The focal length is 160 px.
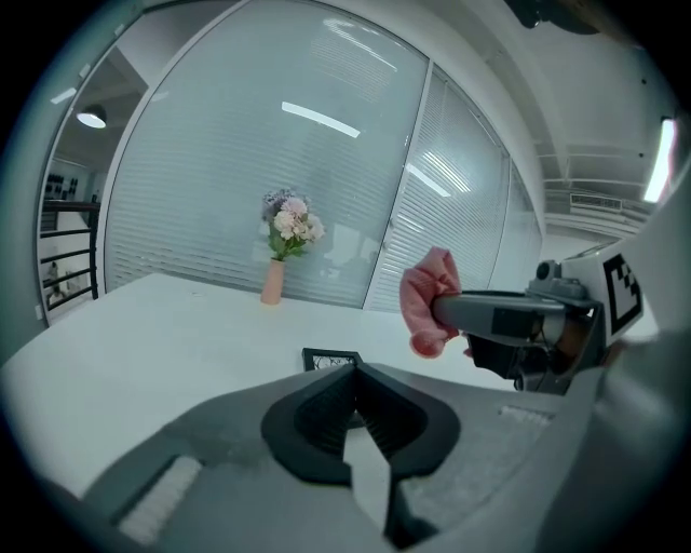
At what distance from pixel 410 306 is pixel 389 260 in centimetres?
54.8

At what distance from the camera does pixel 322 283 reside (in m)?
0.58

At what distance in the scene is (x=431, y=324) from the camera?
0.11m

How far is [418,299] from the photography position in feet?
0.40

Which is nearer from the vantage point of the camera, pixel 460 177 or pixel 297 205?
pixel 297 205

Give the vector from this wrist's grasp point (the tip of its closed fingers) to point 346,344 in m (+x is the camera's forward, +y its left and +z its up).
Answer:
(0.248, 0.014, -0.098)

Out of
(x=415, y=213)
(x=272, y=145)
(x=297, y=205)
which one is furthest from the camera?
(x=415, y=213)

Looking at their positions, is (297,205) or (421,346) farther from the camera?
(297,205)

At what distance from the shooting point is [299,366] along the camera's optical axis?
9.64 inches

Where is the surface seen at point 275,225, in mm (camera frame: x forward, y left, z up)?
(330, 159, 116)

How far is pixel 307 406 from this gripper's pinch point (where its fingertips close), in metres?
0.06

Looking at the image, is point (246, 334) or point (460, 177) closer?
point (246, 334)

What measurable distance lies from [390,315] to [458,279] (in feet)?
1.79

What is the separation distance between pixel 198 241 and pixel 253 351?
16.65 inches

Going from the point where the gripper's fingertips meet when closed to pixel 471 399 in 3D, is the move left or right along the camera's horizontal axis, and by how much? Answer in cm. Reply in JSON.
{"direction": "right", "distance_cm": 4.3}

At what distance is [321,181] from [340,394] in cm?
57.2

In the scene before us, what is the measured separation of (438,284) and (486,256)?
120.7cm

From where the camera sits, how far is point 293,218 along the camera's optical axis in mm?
339

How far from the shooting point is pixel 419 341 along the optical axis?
0.346 ft

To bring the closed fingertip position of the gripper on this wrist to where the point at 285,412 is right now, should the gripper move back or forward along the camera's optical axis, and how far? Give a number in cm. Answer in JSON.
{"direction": "back", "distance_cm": 6.1}

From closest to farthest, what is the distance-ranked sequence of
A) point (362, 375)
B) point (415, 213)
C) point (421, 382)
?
point (421, 382) → point (362, 375) → point (415, 213)

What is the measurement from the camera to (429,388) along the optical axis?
0.07 m

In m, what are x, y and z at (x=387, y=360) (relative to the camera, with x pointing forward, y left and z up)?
(0.334, -0.085, -0.182)

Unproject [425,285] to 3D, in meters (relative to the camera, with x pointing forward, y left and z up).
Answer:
(0.123, -0.062, -0.006)

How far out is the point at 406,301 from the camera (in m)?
0.12

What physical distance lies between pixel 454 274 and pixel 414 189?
633mm

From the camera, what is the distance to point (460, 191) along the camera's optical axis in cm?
71.0
